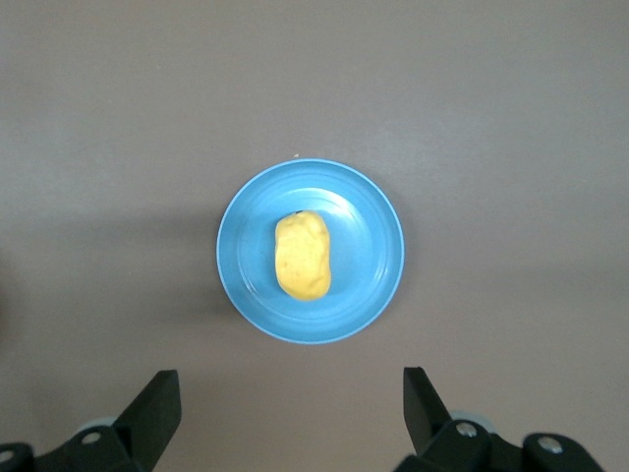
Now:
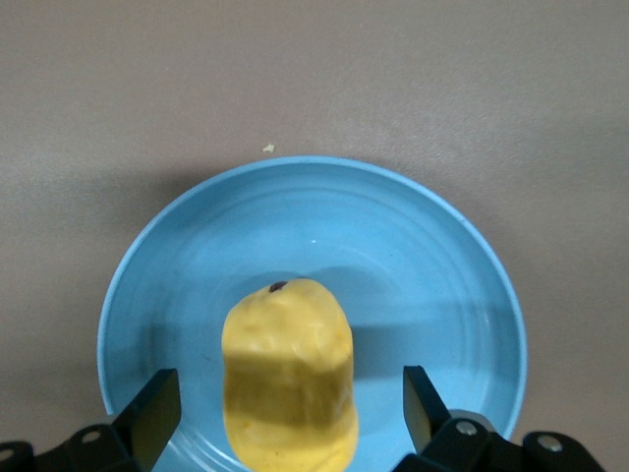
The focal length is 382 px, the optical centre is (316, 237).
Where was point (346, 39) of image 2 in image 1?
[332, 110]
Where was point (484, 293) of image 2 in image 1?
[388, 222]
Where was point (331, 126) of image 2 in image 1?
[324, 147]
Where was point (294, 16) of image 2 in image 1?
[310, 99]
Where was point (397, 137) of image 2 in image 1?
[353, 153]
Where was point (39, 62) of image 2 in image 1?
[195, 112]
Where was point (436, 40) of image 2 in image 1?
[371, 112]
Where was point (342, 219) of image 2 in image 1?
[327, 188]
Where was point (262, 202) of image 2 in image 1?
[293, 178]
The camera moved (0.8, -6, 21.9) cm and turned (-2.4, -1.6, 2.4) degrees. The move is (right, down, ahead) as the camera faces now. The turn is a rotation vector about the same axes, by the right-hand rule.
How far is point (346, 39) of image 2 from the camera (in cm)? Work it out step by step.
Match in image 1: (332, 110)
Lens distortion: small
Without the rotation = (332, 110) rotated by (2.4, 1.6, -2.4) degrees = (337, 91)
Disparity in y = 91 - 39 = 52 px
Pixels from centre = 91 - 237 = -146 px
Depth = (focal length * move down - pixels from centre * move ahead) / disparity = (382 * (-6) - (-146) * 21.9) / 52 = (-2292 - (-3197.4)) / 52 = 905.4 / 52 = 17.4 cm
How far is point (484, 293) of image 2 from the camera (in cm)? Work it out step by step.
Match in image 1: (388, 222)
Lens distortion: small
Without the rotation = (388, 222) rotated by (2.4, 1.6, -2.4) degrees = (398, 203)
Disparity in y = 203 - 293 = -90 px
Pixels from centre = 203 - 237 = -34 px
Depth = (focal length * move down - pixels from centre * move ahead) / disparity = (382 * (-6) - (-34) * 21.9) / (-90) = (-2292 - (-744.6)) / (-90) = -1547.4 / (-90) = 17.2 cm
